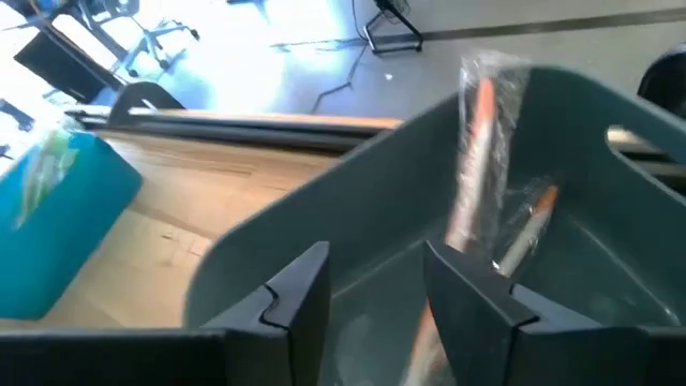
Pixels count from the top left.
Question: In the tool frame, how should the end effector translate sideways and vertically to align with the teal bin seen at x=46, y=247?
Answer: left by 0.289 meters; down by 0.102 meters

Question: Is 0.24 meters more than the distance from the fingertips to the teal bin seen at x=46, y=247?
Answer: no

